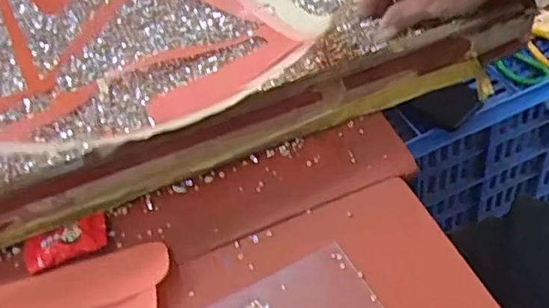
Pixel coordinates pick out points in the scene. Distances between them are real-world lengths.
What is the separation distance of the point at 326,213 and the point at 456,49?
14.7cm

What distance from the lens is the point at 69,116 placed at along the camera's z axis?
0.442 metres

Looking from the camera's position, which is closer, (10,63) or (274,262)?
(274,262)

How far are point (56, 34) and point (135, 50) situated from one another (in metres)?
0.088

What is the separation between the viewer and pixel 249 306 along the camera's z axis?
1.055 ft

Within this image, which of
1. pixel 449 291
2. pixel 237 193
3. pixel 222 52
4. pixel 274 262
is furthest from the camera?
pixel 222 52

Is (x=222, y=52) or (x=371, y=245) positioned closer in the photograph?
(x=371, y=245)

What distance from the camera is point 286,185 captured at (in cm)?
37.5

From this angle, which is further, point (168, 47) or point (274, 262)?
point (168, 47)

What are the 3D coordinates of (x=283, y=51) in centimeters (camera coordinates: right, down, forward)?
(0.7, -7.4, 43.6)

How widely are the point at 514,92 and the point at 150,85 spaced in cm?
54.5

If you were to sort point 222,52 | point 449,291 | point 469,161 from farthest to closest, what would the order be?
point 469,161
point 222,52
point 449,291

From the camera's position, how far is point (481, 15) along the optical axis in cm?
39.5

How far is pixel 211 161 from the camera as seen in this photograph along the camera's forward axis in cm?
38.7

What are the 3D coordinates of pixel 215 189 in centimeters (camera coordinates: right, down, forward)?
(-3.8, 2.3, 38.5)

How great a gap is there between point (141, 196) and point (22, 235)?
2.91 inches

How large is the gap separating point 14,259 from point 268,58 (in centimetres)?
21.7

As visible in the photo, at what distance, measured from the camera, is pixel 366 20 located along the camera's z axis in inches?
17.58

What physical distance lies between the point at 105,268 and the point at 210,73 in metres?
0.168

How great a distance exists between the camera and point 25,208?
14.29 inches

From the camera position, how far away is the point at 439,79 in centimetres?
41.2

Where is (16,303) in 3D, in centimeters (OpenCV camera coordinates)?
(-14.6, 8.5, 34.3)

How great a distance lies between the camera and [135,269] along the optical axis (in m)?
0.344
